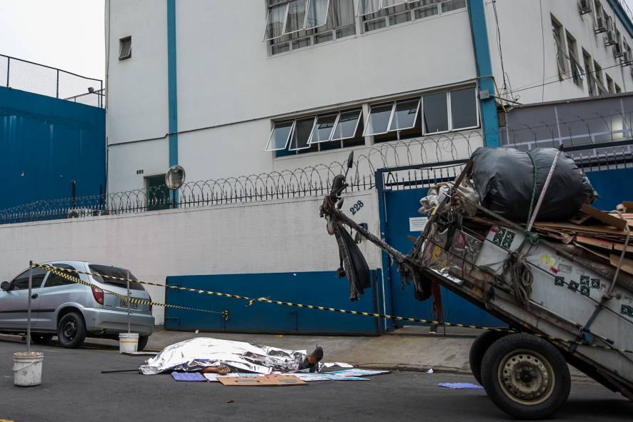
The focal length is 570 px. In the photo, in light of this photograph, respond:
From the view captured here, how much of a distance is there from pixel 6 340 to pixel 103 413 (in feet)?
28.3

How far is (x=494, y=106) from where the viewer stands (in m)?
13.5

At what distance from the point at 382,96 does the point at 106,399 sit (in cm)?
1108

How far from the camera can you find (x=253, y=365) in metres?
8.01

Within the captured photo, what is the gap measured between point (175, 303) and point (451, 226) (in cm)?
871

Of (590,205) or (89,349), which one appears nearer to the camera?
(590,205)

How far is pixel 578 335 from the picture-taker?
200 inches

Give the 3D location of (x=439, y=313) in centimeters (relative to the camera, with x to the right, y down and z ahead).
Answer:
(134, 112, 620)

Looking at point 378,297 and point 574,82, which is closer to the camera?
point 378,297

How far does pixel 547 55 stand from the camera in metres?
17.4

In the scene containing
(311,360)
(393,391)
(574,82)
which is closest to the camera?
(393,391)

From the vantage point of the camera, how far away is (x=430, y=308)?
10.8 metres

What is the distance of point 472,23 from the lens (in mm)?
13983

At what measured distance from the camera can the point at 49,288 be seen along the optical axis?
36.2 ft

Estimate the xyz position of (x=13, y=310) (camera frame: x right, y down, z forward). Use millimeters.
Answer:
(-6082, 2007, 11456)

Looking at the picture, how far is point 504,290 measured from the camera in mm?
5277

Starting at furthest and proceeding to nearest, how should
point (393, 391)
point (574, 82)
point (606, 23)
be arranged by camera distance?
point (606, 23) > point (574, 82) > point (393, 391)

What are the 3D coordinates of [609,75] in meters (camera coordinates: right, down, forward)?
(12.54, -5.82, 24.34)

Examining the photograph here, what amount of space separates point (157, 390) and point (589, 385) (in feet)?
17.3

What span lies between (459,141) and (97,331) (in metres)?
9.13

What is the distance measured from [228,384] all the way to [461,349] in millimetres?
4155

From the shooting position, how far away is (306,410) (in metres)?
5.42

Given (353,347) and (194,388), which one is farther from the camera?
(353,347)
